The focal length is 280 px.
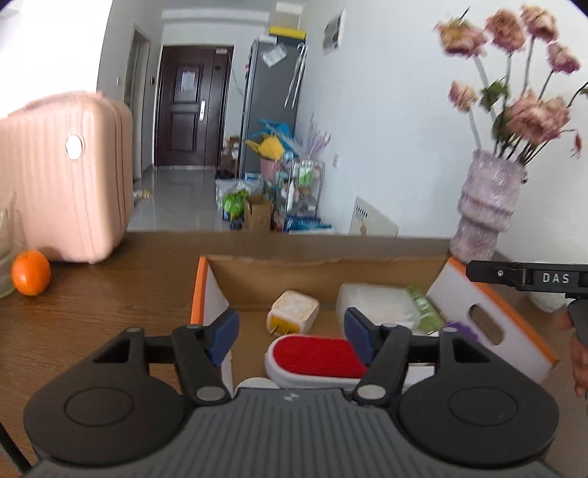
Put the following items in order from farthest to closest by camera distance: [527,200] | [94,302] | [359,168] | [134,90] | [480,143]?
[134,90] > [359,168] > [480,143] > [527,200] > [94,302]

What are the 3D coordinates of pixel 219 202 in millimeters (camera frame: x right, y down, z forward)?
(-718, -433, 2622)

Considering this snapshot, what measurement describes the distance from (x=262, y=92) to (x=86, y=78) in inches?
71.72

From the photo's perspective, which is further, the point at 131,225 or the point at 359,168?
the point at 131,225

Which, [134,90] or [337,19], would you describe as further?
[134,90]

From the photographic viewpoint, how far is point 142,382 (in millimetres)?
57

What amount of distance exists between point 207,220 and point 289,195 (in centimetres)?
92.9

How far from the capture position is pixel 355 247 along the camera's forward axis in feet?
1.663

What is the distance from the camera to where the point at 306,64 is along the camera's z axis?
7.905 feet

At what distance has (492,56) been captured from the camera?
53.3 cm

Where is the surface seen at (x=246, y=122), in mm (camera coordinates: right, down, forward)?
(-493, -1311, 2680)

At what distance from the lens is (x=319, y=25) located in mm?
2011

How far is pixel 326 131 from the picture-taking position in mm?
1959

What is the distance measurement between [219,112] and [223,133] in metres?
0.374

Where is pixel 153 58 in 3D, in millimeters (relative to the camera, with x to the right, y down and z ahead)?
(-2129, -2880, 3085)

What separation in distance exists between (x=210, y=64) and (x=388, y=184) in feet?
13.154

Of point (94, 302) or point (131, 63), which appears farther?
point (131, 63)

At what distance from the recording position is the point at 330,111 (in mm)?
1892

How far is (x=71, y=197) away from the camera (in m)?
0.274

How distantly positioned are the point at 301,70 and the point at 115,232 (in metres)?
2.860

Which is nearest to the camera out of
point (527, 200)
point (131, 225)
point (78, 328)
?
point (78, 328)

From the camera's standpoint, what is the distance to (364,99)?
4.625ft

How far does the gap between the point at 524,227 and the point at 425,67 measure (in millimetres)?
788
